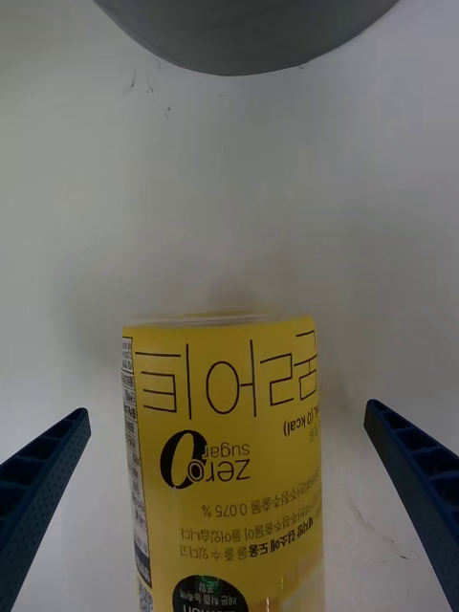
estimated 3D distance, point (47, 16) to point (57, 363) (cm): 16
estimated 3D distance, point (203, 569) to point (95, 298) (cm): 12
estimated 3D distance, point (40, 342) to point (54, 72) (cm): 13
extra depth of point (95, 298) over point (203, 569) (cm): 8
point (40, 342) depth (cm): 18
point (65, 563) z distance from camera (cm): 19
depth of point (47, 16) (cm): 17
